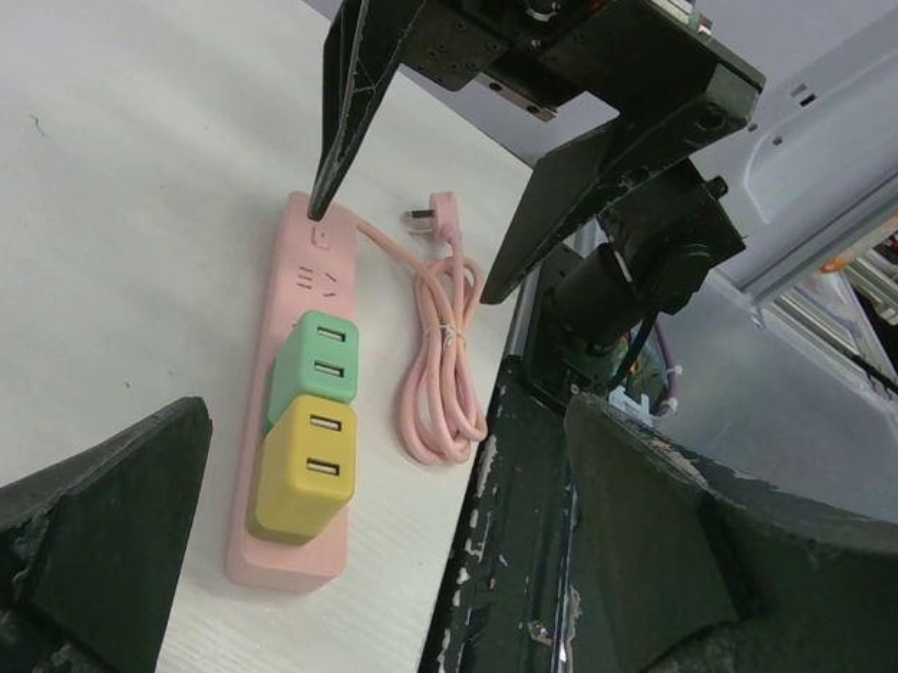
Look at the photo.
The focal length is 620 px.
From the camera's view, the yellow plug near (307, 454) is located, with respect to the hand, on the left.
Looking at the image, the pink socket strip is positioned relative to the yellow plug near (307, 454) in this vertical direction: up.
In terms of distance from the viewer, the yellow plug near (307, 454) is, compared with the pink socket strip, closer.
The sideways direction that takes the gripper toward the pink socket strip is left.
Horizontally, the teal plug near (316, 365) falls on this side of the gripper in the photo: left
